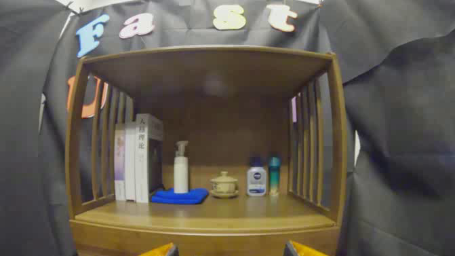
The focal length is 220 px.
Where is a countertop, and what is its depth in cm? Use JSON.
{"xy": [207, 218], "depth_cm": 44.2}
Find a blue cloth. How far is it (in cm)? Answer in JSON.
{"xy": [178, 196], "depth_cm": 56.1}
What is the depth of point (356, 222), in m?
0.911
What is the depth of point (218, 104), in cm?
71.1
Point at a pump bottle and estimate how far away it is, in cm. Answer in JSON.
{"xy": [181, 169], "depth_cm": 66.1}
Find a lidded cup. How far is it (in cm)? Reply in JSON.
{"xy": [224, 184], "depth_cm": 63.9}
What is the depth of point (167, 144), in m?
0.702
